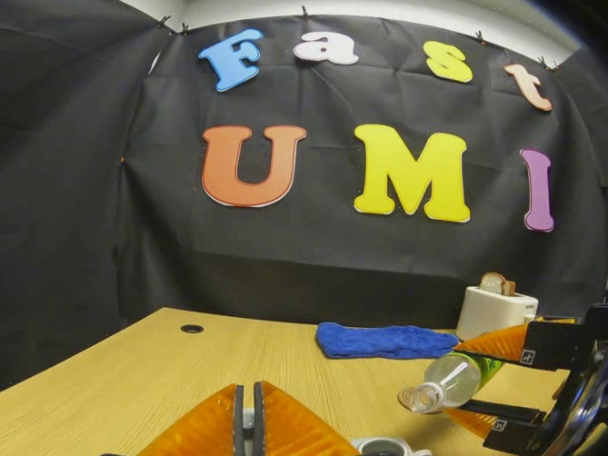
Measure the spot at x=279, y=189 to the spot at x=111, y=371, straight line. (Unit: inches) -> 25.0 in
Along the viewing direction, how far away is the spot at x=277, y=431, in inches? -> 3.4 in
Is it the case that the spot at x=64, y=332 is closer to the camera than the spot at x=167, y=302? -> yes
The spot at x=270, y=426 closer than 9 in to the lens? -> yes
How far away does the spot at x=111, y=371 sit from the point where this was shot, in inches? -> 11.6 in
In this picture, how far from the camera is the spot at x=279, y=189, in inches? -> 30.7 in
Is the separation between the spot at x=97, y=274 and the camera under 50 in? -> yes
